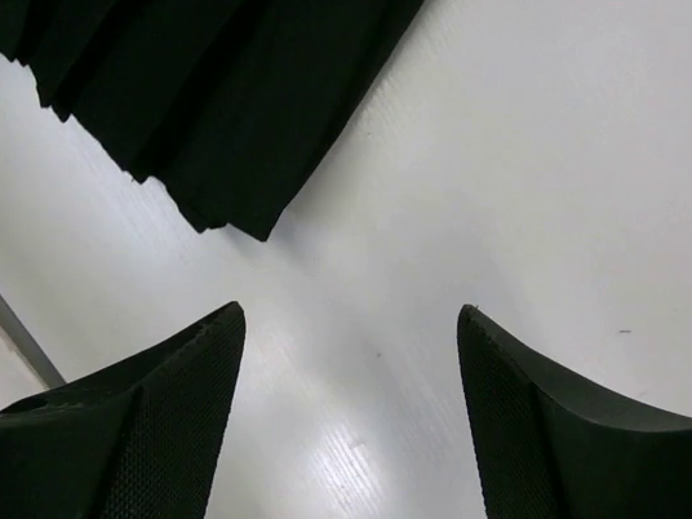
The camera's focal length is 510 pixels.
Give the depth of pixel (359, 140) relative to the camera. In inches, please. Approx. 12.1 in
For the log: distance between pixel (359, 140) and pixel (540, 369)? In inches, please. Approx. 9.3 in
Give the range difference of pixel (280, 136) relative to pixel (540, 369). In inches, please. Approx. 6.8 in
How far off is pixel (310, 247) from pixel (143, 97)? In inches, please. Approx. 5.0 in
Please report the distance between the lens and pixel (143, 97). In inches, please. Approx. 10.6 in
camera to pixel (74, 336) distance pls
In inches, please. Approx. 13.6 in
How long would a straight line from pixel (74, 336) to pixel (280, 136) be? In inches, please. Approx. 8.1 in
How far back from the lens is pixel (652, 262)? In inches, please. Approx. 12.3 in
